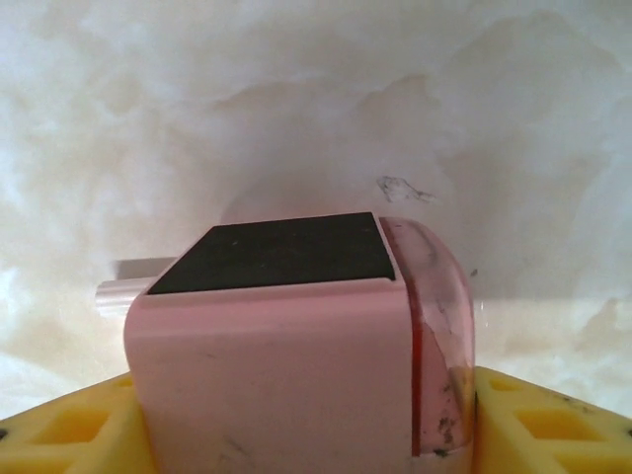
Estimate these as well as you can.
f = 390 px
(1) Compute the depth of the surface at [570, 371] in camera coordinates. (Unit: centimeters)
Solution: 12.5
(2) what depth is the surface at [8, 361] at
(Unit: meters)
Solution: 0.137
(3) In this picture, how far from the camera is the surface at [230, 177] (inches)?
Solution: 4.4
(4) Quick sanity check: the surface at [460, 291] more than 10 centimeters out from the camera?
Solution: no
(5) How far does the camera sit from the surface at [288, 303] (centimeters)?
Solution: 6.2
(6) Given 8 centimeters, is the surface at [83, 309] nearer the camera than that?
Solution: no
